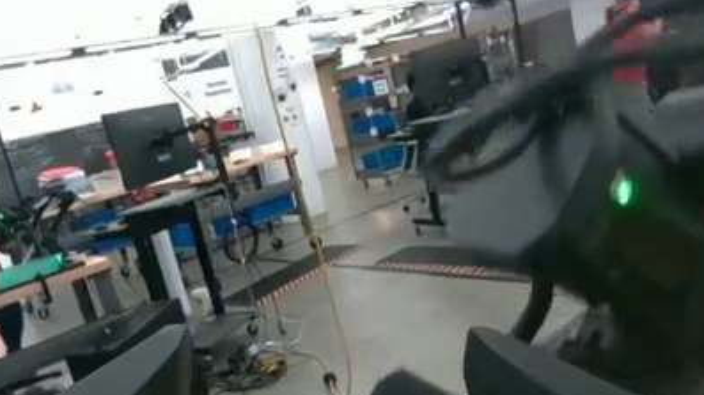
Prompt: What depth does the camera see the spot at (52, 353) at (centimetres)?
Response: Around 225.2 centimetres.

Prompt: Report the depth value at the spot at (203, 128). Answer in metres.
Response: Maybe 3.499 metres.

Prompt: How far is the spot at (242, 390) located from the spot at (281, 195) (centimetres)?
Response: ~220.2 centimetres

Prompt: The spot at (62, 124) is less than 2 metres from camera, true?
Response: No.

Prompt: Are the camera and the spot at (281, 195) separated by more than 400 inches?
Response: No.

